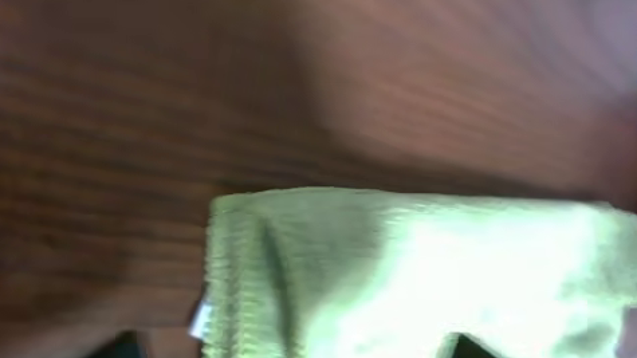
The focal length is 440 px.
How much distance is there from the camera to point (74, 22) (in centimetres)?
10.0

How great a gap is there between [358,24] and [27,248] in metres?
0.125

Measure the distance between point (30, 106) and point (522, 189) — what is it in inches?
8.90

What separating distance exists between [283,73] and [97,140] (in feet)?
0.197

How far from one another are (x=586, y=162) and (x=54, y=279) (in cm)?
30.5

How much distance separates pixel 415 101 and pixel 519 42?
0.088 m

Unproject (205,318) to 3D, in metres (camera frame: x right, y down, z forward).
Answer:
(-0.033, 0.040, 0.123)

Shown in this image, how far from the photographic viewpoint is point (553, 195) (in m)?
0.262

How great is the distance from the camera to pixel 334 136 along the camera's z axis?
15.3 centimetres

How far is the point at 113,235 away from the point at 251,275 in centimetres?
3.9

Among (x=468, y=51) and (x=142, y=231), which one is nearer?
(x=142, y=231)

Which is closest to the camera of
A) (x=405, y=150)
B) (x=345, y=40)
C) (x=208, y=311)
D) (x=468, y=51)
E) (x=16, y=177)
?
(x=16, y=177)

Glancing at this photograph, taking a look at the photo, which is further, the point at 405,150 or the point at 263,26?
the point at 405,150

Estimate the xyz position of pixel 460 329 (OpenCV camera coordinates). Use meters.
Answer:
(0.059, 0.063, 0.182)

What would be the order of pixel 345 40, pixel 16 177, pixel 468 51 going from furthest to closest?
pixel 468 51 → pixel 345 40 → pixel 16 177

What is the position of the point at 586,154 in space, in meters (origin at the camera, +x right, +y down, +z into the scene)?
(0.171, -0.015, 0.289)

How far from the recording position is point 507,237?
190mm

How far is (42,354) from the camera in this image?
0.097 metres

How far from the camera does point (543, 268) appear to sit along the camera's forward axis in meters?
0.220

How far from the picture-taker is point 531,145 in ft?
0.796

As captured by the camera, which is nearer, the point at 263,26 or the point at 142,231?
the point at 142,231

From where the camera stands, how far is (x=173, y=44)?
0.378ft

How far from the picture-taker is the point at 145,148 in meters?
0.111
